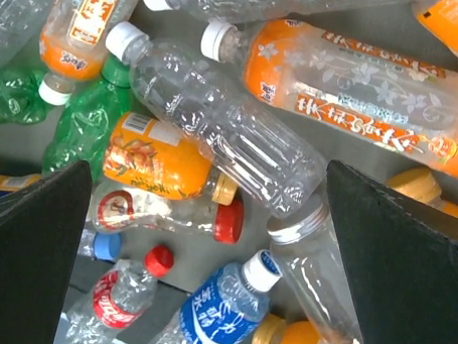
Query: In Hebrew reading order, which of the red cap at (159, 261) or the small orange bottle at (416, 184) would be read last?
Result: the red cap
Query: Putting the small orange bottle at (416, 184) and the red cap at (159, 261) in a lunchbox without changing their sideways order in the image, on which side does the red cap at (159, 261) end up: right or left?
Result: left
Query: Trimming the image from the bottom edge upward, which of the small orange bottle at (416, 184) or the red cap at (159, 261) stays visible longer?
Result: the small orange bottle
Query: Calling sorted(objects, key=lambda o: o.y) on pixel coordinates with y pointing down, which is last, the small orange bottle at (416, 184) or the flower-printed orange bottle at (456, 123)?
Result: the small orange bottle
